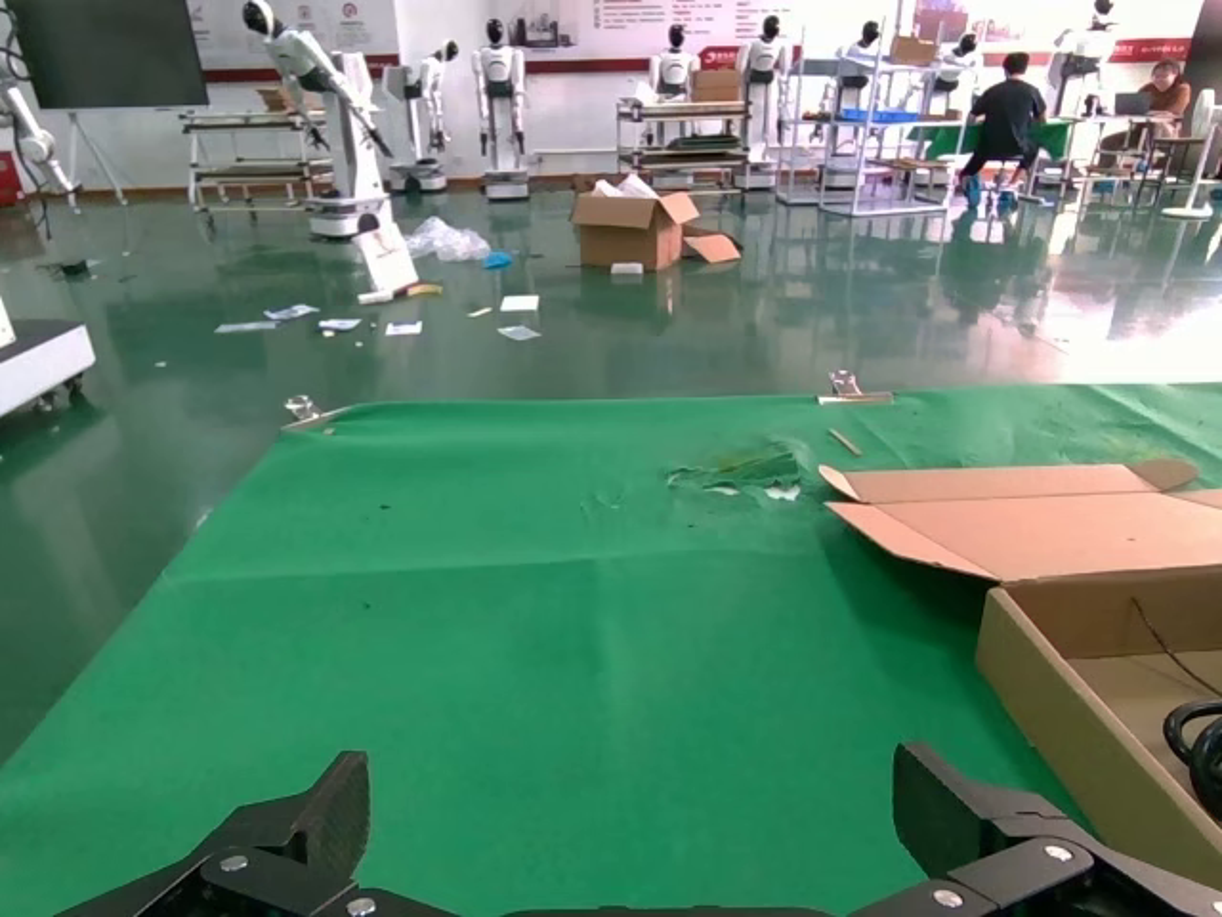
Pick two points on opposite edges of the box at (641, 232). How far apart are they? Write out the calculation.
True size ≈ 54.1 cm
Edges: (579, 232), (680, 232)
Apparent size = 680 - 579 = 101 px
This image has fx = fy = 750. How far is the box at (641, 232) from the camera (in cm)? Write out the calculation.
Distance = focal length · true size / apparent size = 750 · 54.1 / 101 = 401.7 cm
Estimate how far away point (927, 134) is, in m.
4.84
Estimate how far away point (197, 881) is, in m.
0.11
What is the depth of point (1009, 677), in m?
0.39
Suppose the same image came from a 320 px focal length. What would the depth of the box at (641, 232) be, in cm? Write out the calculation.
Distance = focal length · true size / apparent size = 320 · 54.1 / 101 = 171.4 cm
